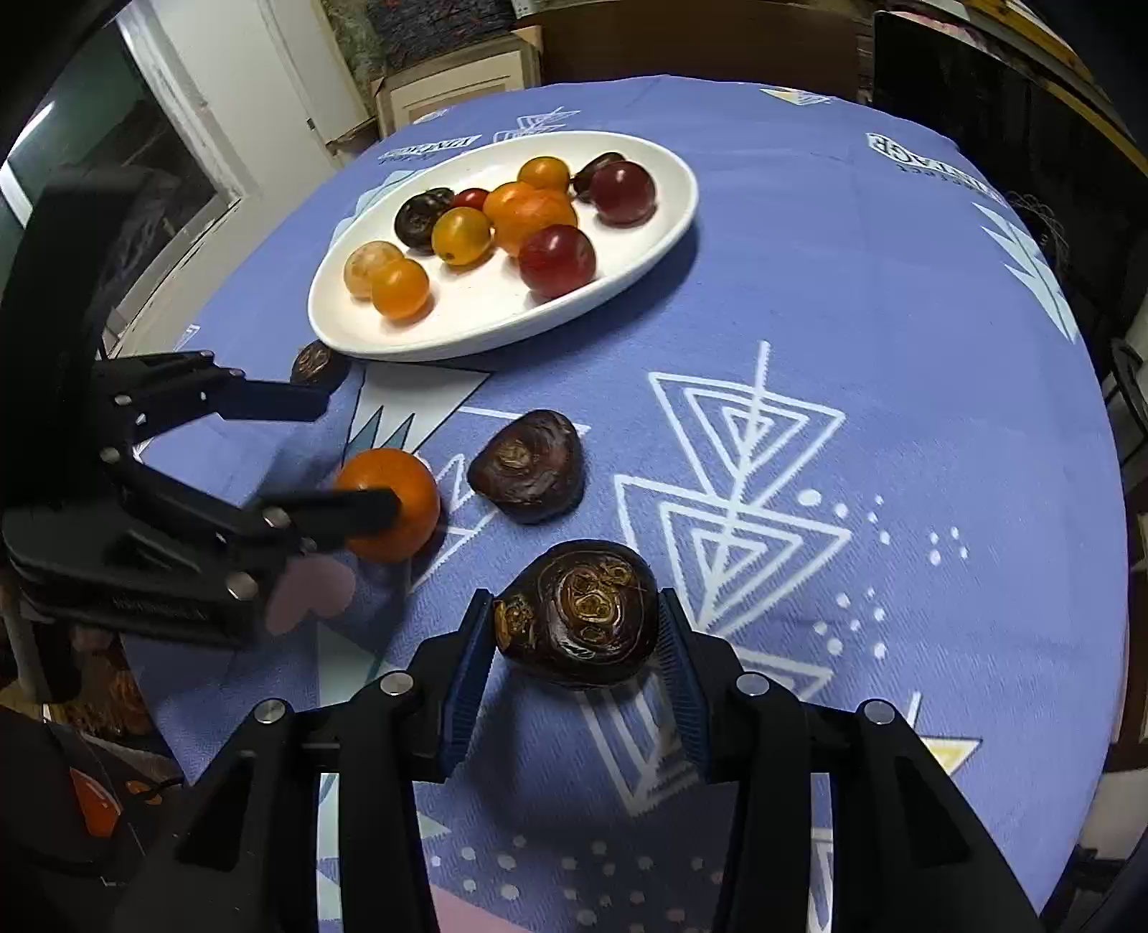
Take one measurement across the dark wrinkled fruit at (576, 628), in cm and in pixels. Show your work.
True size ≈ 3.9 cm
Endpoints: (576, 540), (576, 686)
Apparent size = 686 - 540 = 146 px
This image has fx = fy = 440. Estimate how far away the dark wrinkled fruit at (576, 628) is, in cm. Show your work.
Depth = focal length · true size / apparent size = 440 · 3.9 / 146 = 11.8 cm
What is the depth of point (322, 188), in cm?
46.5
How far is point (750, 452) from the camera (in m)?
0.162
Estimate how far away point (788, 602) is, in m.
0.136
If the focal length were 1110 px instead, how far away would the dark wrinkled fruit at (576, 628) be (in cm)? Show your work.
Depth = focal length · true size / apparent size = 1110 · 3.9 / 146 = 29.7 cm
